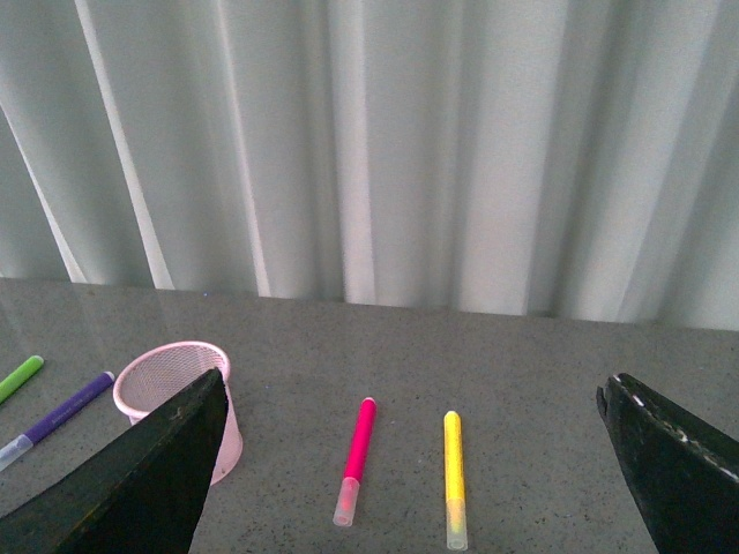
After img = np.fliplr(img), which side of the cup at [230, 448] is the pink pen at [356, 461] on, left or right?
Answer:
Left.
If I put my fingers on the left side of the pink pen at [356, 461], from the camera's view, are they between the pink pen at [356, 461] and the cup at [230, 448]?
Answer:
Yes.
